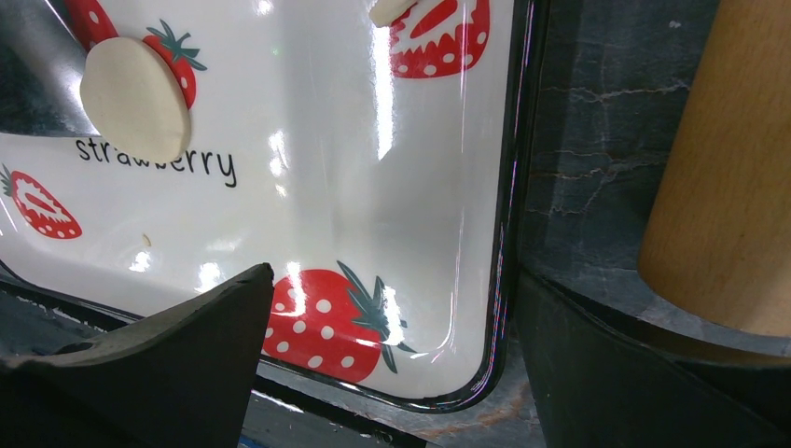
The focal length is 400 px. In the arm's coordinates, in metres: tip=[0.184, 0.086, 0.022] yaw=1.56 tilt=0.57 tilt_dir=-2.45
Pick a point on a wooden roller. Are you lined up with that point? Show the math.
Wooden roller: at (715, 252)
Where the gripper would land: (405, 251)
Gap right in the picture ≈ 0.086 m
Gap up in the picture ≈ 0.037 m
Picture right, in the arm's axes = (cos(yaw), sin(yaw)) = (cos(1.56), sin(1.56)) = (0.011, 1.000)
Picture up, in the arm's axes = (-sin(yaw), cos(yaw)) = (-1.000, 0.011)
Move = gap right × picture right + gap up × picture up = 0.086 × (0.011, 1.000) + 0.037 × (-1.000, 0.011) = (-0.036, 0.086) m
Goal = tip + move = (0.184, 0.086) + (-0.036, 0.086) = (0.148, 0.172) m
Distance to move = √((-0.036)² + 0.086²) = 0.093 m
Lined up (within 0.02 m)? 0.093 ≥ 0.02, so no
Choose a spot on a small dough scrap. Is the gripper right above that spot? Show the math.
Small dough scrap: at (130, 91)
Where the gripper would land: (405, 251)
Gap right in the picture ≈ -0.131 m
Gap up in the picture ≈ 0.057 m
Picture right, in the arm's axes = (cos(yaw), sin(yaw)) = (cos(1.56), sin(1.56)) = (0.011, 1.000)
Picture up, in the arm's axes = (-sin(yaw), cos(yaw)) = (-1.000, 0.011)
Move = gap right × picture right + gap up × picture up = -0.131 × (0.011, 1.000) + 0.057 × (-1.000, 0.011) = (-0.058, -0.130) m
Goal = tip + move = (0.184, 0.086) + (-0.058, -0.130) = (0.126, -0.044) m
Distance to move = √((-0.058)² + (-0.130)²) = 0.142 m
Lined up (within 0.02 m)? 0.142 ≥ 0.02, so no
